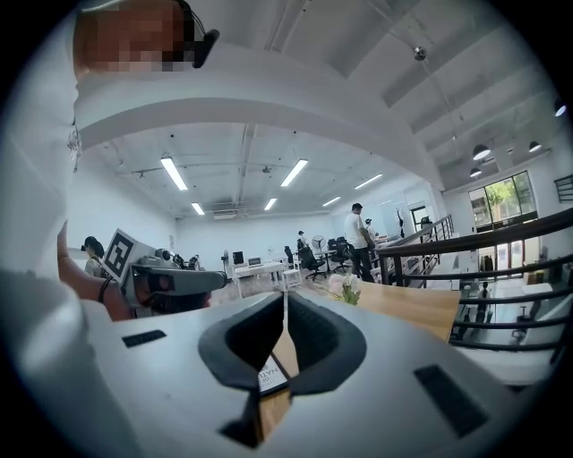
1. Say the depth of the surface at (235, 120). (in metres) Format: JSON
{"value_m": 0.81}
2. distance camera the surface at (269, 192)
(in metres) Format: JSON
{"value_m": 5.54}
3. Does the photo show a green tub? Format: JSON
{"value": false}
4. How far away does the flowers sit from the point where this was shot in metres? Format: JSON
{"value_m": 0.45}
